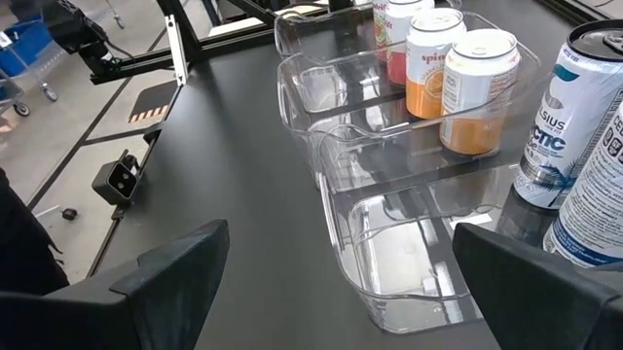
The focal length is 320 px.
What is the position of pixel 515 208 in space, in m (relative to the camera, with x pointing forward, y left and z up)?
(0.311, -0.201, -0.032)

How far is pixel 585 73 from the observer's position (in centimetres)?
20.7

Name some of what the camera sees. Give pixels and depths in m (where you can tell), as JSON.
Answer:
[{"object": "orange cans", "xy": [474, 92], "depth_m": 0.302}, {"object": "grey cans", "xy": [574, 117], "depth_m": 0.228}, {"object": "matte black table", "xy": [225, 195], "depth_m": 0.419}, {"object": "clear bins", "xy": [389, 254]}]

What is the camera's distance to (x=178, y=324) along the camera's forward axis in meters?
0.07

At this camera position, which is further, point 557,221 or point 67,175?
point 67,175

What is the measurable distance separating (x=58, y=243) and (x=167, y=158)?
1635 millimetres

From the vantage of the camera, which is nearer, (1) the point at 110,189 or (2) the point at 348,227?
(2) the point at 348,227

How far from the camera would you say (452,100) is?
32.6cm

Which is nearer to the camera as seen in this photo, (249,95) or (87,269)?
(249,95)

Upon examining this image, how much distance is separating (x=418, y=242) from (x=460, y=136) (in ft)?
0.41

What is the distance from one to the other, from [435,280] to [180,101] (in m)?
0.57

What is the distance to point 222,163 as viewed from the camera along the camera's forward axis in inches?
18.41

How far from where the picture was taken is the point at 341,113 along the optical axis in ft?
1.57

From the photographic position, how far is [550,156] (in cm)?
25.9

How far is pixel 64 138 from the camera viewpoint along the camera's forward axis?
246.5 cm

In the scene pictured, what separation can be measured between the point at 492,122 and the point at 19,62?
14.097ft

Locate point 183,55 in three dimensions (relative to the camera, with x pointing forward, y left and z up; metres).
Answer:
(0.701, 0.287, 0.269)

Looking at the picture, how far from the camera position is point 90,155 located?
7.221 ft
